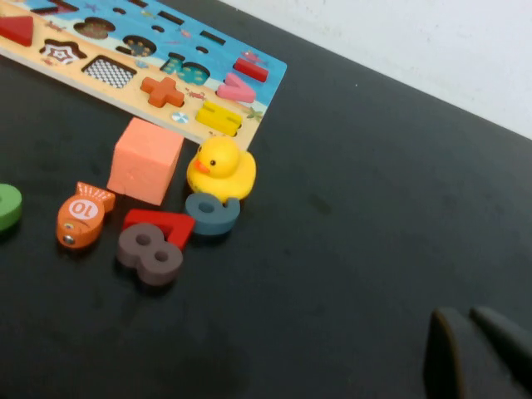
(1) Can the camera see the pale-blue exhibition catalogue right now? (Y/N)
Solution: N
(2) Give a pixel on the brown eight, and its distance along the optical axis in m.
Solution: (150, 253), 0.287 m
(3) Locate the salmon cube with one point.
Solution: (147, 160)
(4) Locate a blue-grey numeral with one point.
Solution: (214, 213)
